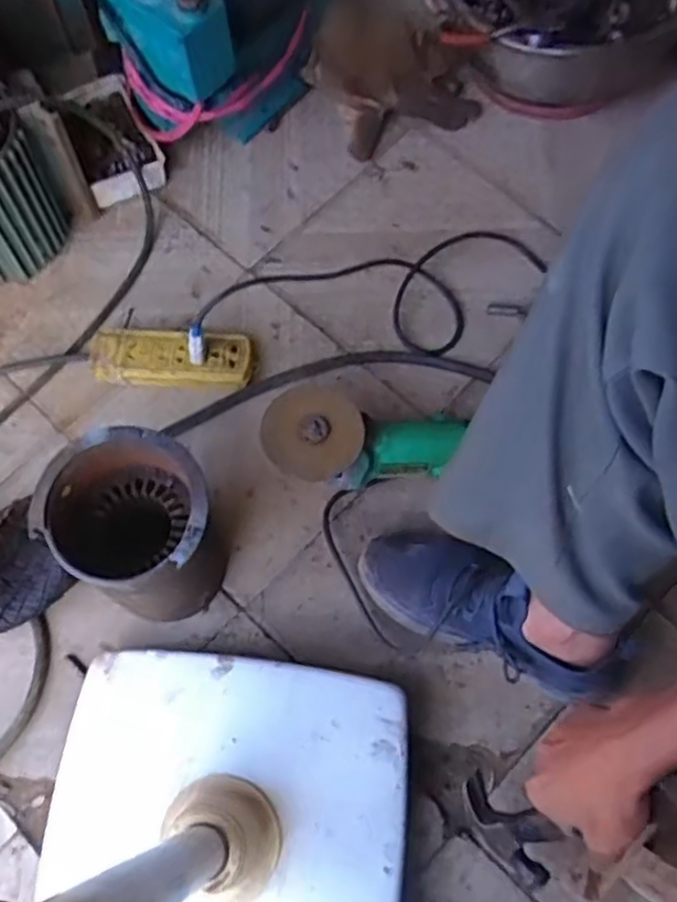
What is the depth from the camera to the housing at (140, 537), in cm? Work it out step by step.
Edges: (31, 524), (214, 524)
True size parallel to the image plane ≈ 17.6 cm
Size in the image = 214 - 31 = 183 px
Focal length ≈ 710 px
Depth = focal length · true size / size in the image = 710 · 17.6 / 183 = 68.3 cm
